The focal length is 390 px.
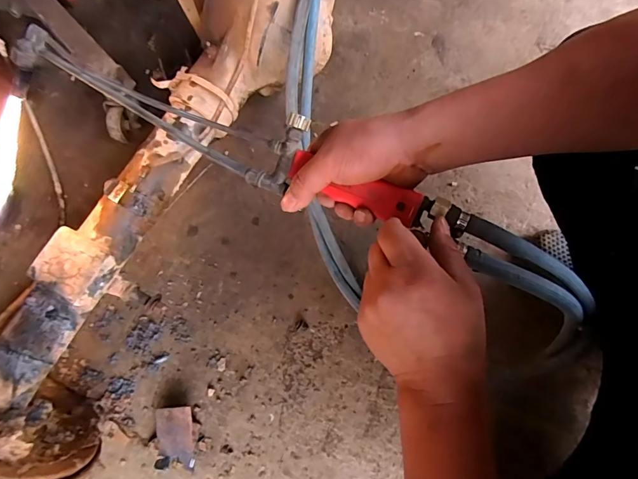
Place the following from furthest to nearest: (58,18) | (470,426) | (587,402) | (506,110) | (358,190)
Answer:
1. (58,18)
2. (587,402)
3. (358,190)
4. (506,110)
5. (470,426)

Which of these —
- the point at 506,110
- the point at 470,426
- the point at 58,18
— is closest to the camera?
the point at 470,426

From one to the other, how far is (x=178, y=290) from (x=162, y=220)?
0.140 m

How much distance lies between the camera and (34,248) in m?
0.741

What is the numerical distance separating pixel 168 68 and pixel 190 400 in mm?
648

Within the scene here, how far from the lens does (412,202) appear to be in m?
0.348

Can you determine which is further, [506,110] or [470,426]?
[506,110]

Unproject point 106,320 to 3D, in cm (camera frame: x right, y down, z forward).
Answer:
(-37.7, 14.3, 70.5)

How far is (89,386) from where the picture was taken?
0.670m

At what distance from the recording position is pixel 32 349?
513mm

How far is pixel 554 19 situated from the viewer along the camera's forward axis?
0.783 m

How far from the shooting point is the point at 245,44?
58.2 cm

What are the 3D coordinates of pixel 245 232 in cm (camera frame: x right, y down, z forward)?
(-13.7, -1.3, 73.2)

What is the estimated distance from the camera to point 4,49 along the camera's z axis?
2.738 ft

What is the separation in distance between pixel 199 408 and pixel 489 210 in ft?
1.979

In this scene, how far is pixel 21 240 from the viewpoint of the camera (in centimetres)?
74.7

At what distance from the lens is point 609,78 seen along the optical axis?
27.9 cm

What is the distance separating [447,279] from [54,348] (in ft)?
1.718

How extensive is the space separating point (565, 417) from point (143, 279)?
740mm

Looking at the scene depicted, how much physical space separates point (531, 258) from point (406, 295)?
0.148 metres

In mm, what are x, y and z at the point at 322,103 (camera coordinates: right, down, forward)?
(6, -272, 783)

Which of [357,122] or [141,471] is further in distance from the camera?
[141,471]
